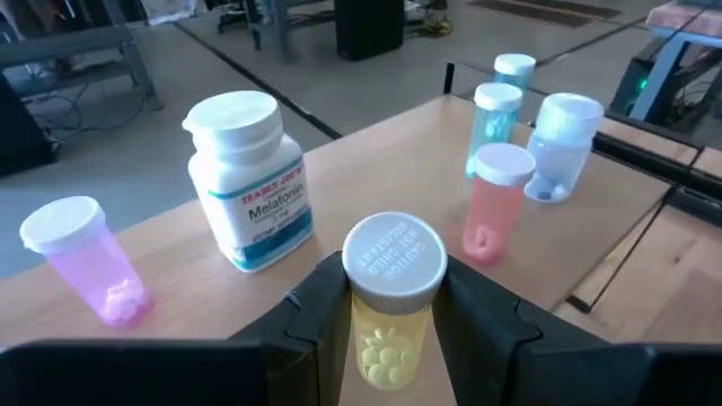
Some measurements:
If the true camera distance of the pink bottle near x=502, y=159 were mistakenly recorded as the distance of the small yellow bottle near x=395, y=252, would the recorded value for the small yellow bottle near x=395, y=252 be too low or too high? too high
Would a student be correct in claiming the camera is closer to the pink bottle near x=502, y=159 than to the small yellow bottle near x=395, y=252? no
